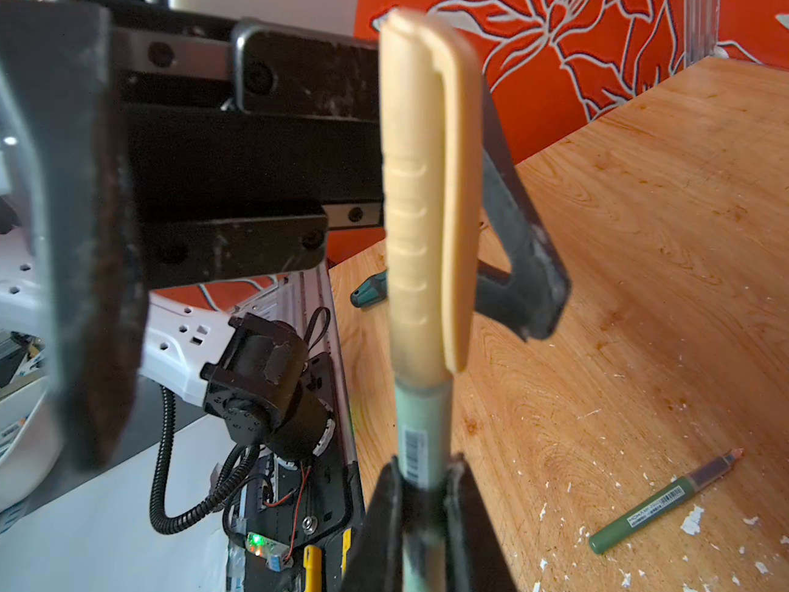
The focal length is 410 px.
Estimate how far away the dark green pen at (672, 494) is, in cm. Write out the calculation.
Physical size ~ 12.7 cm
Edges: (590, 547), (743, 450)
Apparent size = sqrt((743 - 590)**2 + (547 - 450)**2) = 181 px
Distance from the camera = focal length * physical size / apparent size = 410 * 12.7 / 181 = 28.8 cm
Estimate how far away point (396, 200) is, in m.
0.070
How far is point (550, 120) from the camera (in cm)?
71.3
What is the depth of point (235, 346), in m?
0.353
